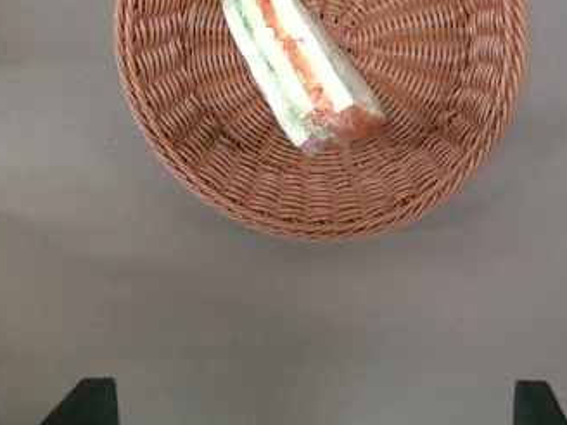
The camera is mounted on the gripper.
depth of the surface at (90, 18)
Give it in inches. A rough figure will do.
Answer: 21 inches
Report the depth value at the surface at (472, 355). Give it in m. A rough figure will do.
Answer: 0.60 meters
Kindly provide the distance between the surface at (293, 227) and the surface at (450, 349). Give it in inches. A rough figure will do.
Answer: 8 inches
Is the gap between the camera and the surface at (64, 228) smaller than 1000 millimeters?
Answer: Yes
